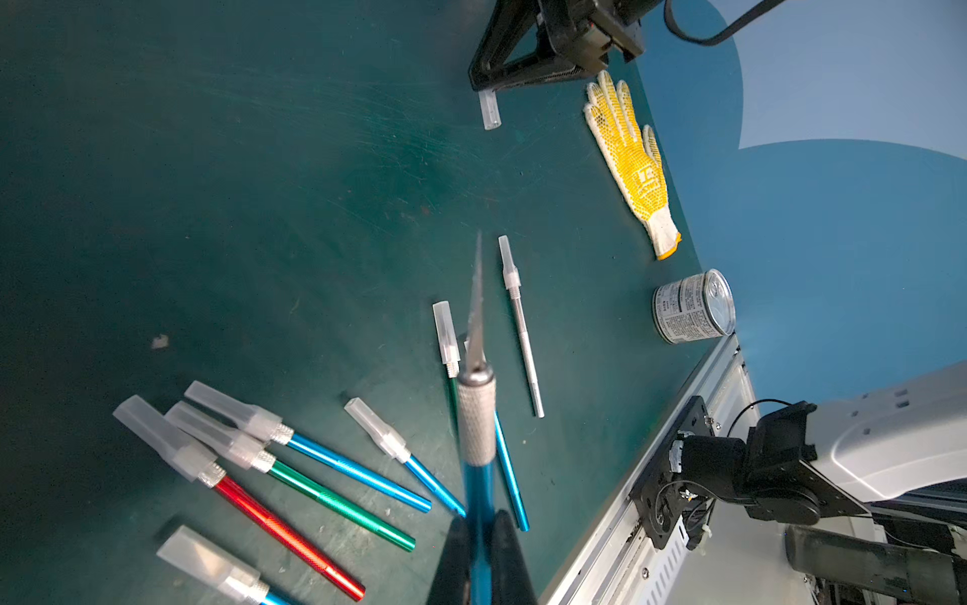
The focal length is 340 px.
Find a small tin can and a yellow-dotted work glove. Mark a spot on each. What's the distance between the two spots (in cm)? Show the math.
Small tin can: at (693, 305), depth ≈ 38.4 cm
Yellow-dotted work glove: at (632, 158), depth ≈ 41.5 cm
Difference across the image ≈ 17.9 cm
Depth difference = 41.5 − 38.4 = 3.1 cm
Total distance = √(difference across the image² + depth difference²) = √(17.9² + 3.1²) = 18.2 cm
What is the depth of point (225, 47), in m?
0.178
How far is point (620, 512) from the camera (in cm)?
32.2
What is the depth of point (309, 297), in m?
0.186
